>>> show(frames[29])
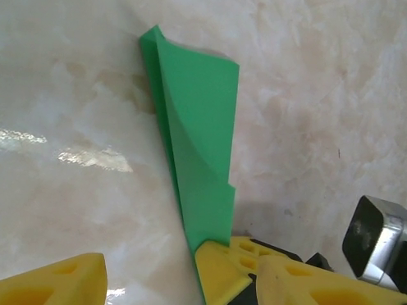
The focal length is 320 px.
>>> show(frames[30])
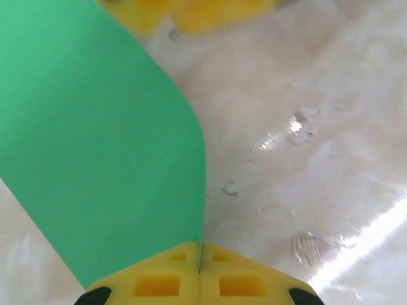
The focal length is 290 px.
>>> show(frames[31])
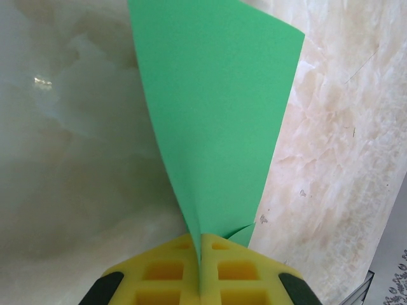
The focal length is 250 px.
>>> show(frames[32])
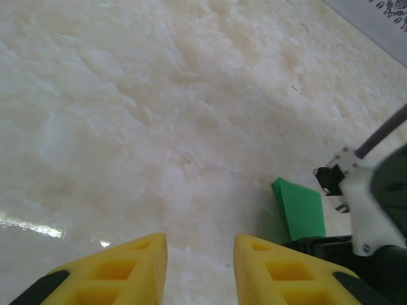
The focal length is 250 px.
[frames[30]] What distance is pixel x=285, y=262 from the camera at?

4.8 inches

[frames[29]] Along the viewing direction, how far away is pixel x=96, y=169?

6.6 inches

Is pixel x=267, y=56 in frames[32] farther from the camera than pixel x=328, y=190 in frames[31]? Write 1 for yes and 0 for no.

1

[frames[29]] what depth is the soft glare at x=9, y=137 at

5.5 inches

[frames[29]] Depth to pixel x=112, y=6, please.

6.5 inches

